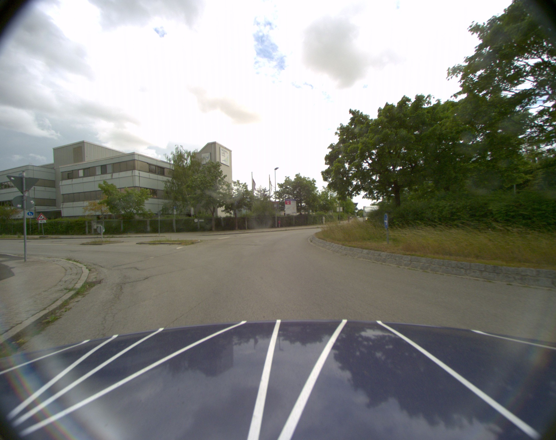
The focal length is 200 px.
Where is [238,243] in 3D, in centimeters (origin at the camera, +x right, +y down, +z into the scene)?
(-277, 145, 1322)

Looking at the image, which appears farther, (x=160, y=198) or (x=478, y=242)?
(x=160, y=198)

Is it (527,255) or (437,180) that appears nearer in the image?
(527,255)

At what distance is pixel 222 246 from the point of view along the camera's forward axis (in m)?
12.2

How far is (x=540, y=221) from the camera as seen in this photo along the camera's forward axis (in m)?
6.03

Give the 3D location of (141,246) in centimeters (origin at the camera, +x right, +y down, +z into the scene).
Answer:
(-936, 165, 1328)

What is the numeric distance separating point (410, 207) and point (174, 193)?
33276mm

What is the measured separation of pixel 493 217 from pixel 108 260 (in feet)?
51.7

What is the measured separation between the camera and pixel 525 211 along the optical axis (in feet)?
20.1

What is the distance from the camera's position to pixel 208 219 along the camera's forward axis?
81.8ft

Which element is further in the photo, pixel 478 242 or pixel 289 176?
pixel 289 176

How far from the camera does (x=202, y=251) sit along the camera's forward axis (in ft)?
34.5

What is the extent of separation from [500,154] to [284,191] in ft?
82.5

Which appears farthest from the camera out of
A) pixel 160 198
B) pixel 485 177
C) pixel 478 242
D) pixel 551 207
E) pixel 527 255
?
pixel 160 198

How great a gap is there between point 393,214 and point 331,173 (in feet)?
13.3

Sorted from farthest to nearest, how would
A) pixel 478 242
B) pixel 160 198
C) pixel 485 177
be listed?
pixel 160 198 > pixel 485 177 > pixel 478 242

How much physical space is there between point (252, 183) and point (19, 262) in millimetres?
22465

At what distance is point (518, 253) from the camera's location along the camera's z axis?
4.31m

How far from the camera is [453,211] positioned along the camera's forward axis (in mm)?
7757

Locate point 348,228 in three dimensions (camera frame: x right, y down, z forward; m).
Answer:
(3.70, 0.31, 10.45)

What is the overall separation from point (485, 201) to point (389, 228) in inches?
132

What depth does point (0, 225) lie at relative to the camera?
29.8m

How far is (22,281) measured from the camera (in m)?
5.57
